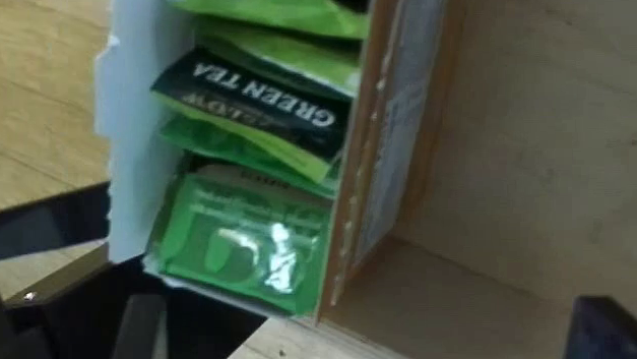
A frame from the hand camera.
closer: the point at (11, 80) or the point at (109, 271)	point at (109, 271)
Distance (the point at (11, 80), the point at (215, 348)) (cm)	85.5
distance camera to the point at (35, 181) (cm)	120.5
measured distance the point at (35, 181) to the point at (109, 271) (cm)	88.1
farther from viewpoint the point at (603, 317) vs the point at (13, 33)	point at (13, 33)
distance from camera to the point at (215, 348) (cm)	46.7
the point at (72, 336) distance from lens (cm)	37.1
